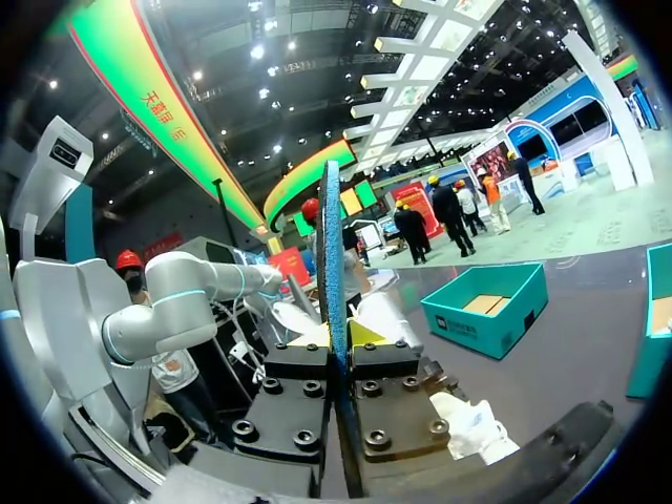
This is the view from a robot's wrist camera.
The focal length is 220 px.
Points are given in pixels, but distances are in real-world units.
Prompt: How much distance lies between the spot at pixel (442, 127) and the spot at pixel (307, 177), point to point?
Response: Approximately 614.8 cm

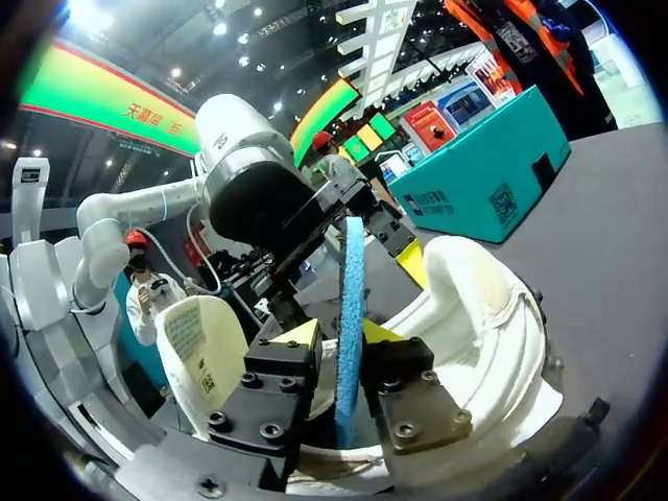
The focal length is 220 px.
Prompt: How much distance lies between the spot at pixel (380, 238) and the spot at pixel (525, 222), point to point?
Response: Approximately 23.2 cm

